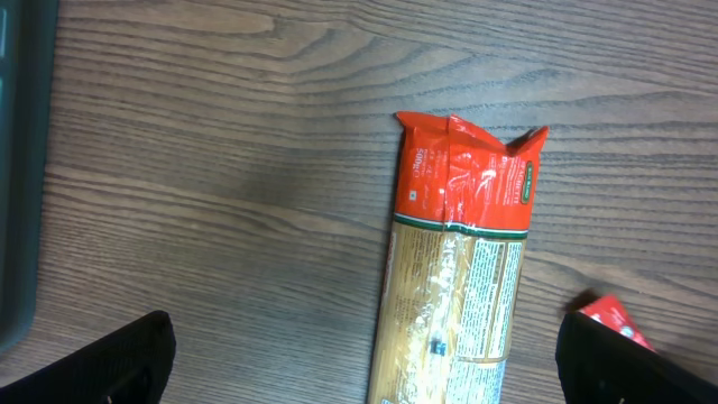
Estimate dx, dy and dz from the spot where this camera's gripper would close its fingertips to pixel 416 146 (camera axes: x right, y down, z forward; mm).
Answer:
(34, -67, 120)

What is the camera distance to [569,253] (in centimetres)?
24.6

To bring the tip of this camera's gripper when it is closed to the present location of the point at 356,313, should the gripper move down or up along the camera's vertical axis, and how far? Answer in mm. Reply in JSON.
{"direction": "down", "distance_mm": 44}

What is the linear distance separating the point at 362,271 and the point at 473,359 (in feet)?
0.291

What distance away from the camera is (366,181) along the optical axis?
0.244 meters

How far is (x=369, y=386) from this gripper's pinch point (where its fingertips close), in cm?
18.2

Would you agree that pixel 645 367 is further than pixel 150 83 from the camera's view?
No

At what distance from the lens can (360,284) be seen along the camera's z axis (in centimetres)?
25.2

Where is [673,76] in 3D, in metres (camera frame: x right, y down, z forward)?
(0.200, -0.081, 0.231)

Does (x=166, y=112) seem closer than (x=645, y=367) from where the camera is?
No

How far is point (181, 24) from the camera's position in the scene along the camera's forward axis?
0.772 ft

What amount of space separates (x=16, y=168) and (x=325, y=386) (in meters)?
0.252

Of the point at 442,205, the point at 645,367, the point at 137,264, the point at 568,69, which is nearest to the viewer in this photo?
the point at 645,367

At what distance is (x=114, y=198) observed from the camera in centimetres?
25.0

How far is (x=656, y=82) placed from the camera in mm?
232

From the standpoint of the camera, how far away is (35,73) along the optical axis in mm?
229

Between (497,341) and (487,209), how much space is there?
8.4 cm

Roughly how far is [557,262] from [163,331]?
0.241m

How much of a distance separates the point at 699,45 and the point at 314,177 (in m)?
0.259

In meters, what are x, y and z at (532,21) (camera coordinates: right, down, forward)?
(0.109, -0.115, 0.230)

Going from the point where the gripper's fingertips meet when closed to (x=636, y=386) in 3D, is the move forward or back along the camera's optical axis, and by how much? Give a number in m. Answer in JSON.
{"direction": "back", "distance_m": 0.034}

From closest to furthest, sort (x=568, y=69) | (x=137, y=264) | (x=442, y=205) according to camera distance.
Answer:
1. (x=442, y=205)
2. (x=568, y=69)
3. (x=137, y=264)

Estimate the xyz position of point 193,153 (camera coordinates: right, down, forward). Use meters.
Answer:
(-0.113, -0.034, 0.245)

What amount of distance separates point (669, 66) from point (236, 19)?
0.917 ft

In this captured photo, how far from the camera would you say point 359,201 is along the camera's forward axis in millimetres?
245

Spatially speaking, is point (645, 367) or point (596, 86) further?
point (596, 86)

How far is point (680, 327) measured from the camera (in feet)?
0.820
